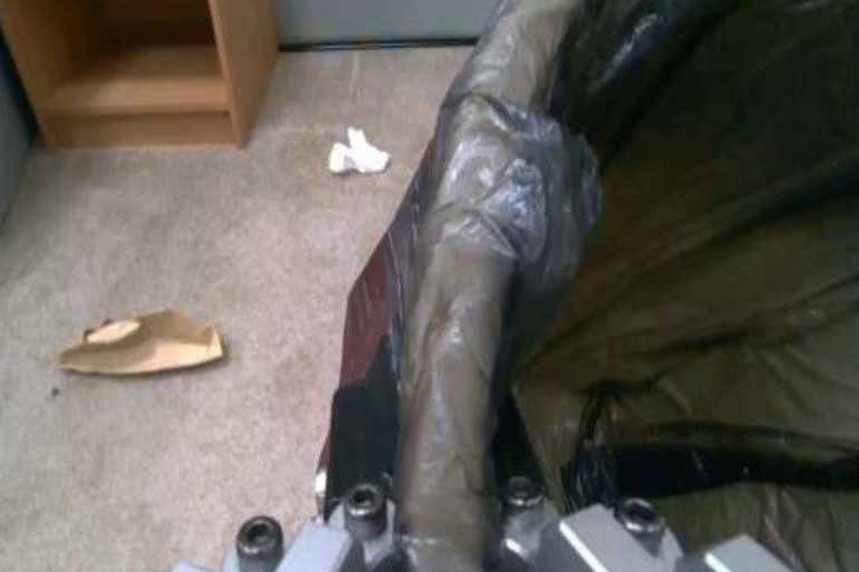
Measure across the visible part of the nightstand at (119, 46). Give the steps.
True span ≈ 45.6 cm
Edges: (8, 46), (277, 46)
Apparent span = 277 − 8 = 269 px
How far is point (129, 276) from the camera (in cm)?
79.8
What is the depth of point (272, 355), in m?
0.696
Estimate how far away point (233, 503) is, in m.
0.587
